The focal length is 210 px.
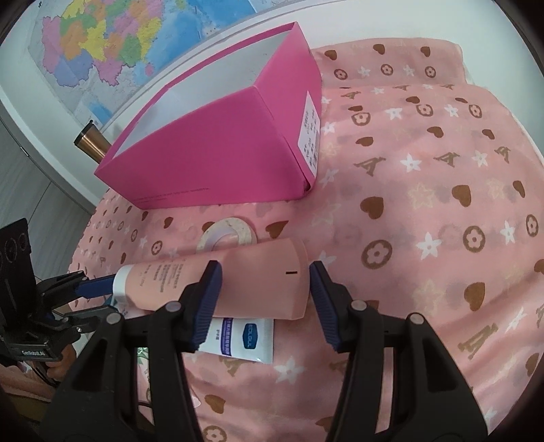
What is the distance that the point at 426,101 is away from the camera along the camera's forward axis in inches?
6.41

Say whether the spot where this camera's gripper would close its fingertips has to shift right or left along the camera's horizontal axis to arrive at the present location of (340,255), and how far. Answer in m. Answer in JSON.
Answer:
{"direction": "right", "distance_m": 0.050}

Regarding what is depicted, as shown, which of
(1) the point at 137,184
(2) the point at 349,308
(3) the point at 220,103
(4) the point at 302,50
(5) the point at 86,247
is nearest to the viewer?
(2) the point at 349,308

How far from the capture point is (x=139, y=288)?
13.5 cm

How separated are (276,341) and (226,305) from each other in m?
0.041

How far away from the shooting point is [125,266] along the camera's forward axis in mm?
157

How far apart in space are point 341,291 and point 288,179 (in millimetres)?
93

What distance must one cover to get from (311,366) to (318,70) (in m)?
0.349

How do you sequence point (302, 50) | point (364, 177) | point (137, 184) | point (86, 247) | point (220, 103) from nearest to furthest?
point (220, 103) < point (364, 177) < point (302, 50) < point (137, 184) < point (86, 247)

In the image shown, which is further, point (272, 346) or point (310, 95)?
point (310, 95)

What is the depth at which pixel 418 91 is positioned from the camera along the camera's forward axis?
0.179m

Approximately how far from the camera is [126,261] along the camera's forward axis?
24.7 cm

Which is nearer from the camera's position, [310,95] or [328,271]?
[328,271]

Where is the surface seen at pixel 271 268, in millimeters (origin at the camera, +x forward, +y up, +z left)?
(119, -32, -4)

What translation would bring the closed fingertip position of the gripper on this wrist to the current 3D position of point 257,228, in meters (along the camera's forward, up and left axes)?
(0.048, 0.023, 0.006)

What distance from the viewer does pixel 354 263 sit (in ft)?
0.407

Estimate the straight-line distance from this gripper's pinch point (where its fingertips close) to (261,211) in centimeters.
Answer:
7.0

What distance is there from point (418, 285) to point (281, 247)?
9.1 centimetres

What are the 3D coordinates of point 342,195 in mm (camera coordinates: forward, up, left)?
(155, 14, -61)

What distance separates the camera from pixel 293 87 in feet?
0.464

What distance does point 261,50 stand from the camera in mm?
252

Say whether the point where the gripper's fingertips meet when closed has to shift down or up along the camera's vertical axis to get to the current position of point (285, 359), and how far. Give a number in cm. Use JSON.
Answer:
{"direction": "down", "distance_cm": 5.4}

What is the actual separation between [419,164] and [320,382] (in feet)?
0.574

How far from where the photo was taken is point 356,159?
16.6 cm

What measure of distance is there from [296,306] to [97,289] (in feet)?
0.601

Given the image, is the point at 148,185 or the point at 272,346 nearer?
the point at 272,346

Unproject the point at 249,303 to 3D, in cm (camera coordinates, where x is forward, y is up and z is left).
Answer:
(11.3, -5.2, 0.8)
